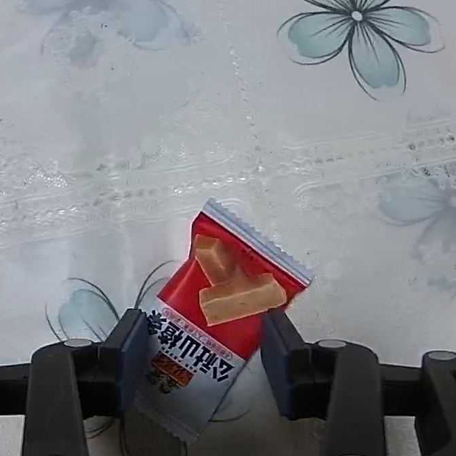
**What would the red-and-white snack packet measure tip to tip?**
7.8 cm

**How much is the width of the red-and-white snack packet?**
4.0 cm

